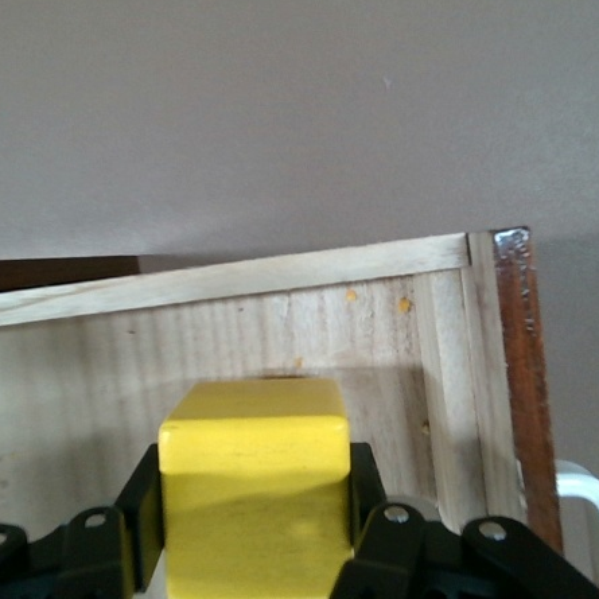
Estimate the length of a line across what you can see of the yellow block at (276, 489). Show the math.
Physical size ≈ 5.0 cm
Edge pixels: (162, 497), (351, 484)
Size in the image = √((351 - 162)² + (497 - 484)²) = 189 px
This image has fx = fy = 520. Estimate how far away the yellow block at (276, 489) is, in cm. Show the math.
Depth = focal length × physical size / size in the image = 520 × 5.0 / 189 = 13.8 cm
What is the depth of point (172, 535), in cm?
13.5
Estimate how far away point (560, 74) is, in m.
0.28
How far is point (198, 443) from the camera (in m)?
0.14
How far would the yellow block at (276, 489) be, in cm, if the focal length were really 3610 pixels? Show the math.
Depth = focal length × physical size / size in the image = 3610 × 5.0 / 189 = 95.5 cm
